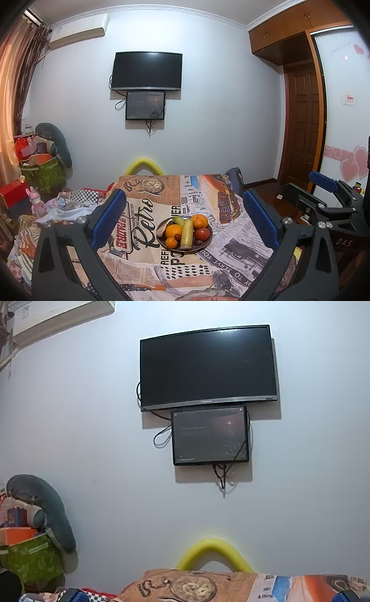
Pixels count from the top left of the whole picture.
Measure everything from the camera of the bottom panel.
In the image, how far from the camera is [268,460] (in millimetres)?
1461

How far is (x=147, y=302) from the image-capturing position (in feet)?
5.531

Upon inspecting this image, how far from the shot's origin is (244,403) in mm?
1466

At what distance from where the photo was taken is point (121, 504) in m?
1.641

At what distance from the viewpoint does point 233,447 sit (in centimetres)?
142.8

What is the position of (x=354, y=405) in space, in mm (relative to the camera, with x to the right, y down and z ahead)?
(898, -292, 1363)

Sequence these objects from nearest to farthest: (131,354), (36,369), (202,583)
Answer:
(202,583) < (131,354) < (36,369)

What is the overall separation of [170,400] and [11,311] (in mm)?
1774

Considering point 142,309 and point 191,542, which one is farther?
point 142,309

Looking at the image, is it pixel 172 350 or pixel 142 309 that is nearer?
pixel 172 350

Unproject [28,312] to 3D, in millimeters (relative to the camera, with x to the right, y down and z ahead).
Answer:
(-1166, -1107, 1760)

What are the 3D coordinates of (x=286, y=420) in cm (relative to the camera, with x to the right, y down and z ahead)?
(52.4, -18.0, 144.9)

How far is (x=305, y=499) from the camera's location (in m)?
1.401

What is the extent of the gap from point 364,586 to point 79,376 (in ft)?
6.159

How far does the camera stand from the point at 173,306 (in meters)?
1.640

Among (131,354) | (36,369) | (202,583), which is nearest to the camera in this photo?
(202,583)

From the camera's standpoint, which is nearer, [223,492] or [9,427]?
[223,492]

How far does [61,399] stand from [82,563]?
1.092m

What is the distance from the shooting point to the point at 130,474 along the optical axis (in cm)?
163.8

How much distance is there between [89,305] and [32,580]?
171.1 cm

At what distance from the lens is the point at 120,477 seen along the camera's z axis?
165.2cm

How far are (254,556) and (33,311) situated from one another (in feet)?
7.349

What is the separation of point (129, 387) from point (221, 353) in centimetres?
56.7
